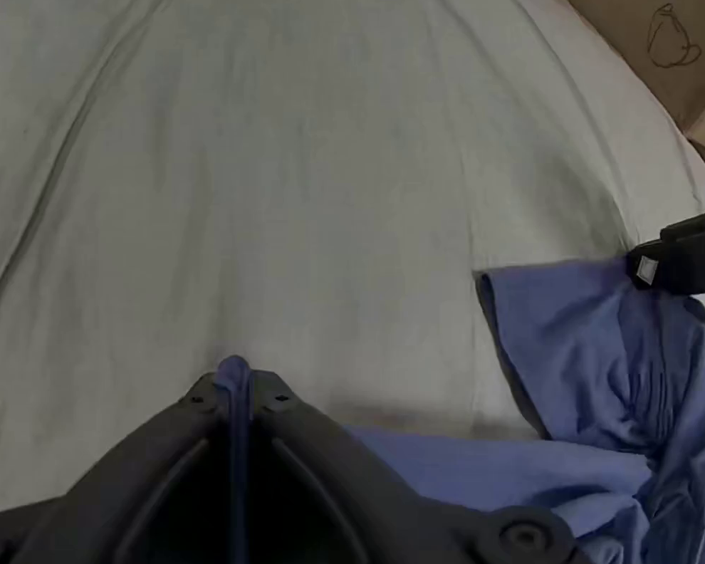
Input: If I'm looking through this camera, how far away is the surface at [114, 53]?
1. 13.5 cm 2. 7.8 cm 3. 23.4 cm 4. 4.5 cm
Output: 3
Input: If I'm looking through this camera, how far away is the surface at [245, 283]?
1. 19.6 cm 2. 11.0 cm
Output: 1
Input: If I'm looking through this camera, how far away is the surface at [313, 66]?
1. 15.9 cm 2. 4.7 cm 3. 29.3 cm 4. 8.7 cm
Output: 3
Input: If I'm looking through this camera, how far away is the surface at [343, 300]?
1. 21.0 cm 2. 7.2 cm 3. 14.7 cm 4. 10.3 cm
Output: 1
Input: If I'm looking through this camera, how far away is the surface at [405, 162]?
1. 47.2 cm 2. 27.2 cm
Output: 2
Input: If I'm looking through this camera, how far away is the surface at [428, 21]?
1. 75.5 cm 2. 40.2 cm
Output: 2
